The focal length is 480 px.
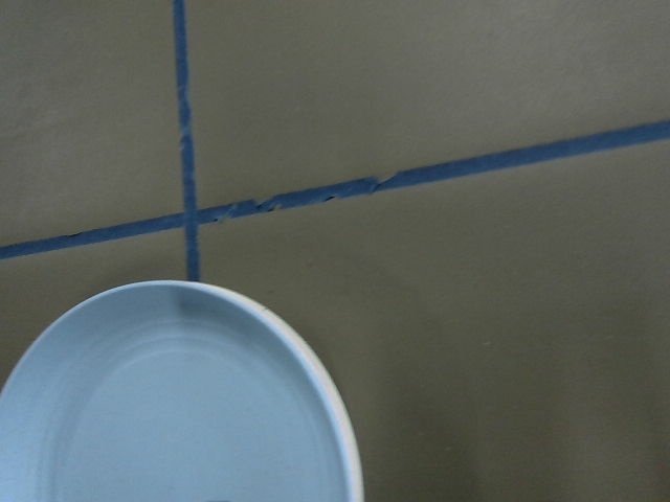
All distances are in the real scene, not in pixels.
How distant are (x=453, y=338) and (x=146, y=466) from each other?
198 mm

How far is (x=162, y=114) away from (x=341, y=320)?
7.54 inches

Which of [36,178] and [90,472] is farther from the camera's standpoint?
[36,178]

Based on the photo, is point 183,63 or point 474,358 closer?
point 474,358

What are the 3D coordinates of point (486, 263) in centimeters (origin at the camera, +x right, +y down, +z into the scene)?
(8.3, 0.7, 26.7)

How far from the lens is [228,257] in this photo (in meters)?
0.309

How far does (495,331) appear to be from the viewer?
0.261 m

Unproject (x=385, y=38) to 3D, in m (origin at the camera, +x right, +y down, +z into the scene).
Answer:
(0.031, -0.131, 0.300)

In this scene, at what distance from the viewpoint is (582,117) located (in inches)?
10.42

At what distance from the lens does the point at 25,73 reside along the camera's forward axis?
0.377 metres

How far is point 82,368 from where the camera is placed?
30.5cm

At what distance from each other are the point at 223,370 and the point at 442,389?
4.93 inches

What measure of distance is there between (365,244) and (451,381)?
0.090 m

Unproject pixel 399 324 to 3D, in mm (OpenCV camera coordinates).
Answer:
(36, 43, 275)

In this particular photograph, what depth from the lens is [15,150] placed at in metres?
0.369

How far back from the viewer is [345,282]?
0.286 m

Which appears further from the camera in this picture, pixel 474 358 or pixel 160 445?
pixel 160 445

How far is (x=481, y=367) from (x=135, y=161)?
0.263 metres

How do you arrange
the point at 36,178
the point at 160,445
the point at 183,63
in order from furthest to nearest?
the point at 36,178
the point at 183,63
the point at 160,445

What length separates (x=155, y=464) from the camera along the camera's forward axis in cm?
28.9

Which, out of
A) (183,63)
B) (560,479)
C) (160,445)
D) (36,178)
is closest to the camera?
(560,479)

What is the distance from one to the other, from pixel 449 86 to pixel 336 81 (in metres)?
0.070

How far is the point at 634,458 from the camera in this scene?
0.237 metres
